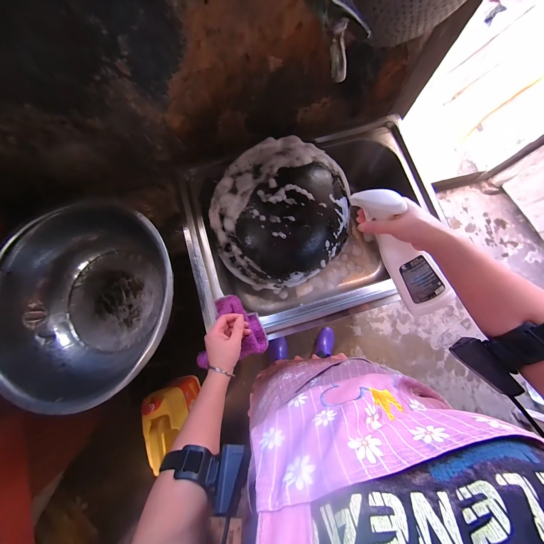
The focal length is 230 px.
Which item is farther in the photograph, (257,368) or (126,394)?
(126,394)

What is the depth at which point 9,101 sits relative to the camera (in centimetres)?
37.9

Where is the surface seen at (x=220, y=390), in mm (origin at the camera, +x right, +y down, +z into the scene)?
(-86, 198, 387)

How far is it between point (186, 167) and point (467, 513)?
2.455ft

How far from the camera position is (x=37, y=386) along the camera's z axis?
45.0cm

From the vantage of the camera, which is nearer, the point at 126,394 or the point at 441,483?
the point at 441,483

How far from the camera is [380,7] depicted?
346mm

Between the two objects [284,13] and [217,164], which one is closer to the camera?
[284,13]

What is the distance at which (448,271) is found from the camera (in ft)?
1.03

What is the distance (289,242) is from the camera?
543 mm

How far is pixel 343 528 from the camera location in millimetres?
133

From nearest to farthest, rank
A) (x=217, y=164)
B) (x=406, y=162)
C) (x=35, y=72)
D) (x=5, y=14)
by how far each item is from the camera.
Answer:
1. (x=5, y=14)
2. (x=35, y=72)
3. (x=406, y=162)
4. (x=217, y=164)

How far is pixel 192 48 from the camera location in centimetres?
37.9

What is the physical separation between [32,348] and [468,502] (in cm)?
73.9

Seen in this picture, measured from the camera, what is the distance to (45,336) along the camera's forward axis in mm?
533

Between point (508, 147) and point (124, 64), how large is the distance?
1705 mm

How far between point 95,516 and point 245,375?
0.95 m

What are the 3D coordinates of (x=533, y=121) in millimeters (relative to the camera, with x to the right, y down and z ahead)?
(1301, -749, 1154)

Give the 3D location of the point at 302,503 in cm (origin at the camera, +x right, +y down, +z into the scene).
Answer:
(1.9, 14.8, 14.9)

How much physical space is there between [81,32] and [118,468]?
1.72 m

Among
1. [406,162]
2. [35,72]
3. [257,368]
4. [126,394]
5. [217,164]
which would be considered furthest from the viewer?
[126,394]

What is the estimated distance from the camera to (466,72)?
5.090 ft

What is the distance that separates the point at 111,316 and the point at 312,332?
37.31 inches
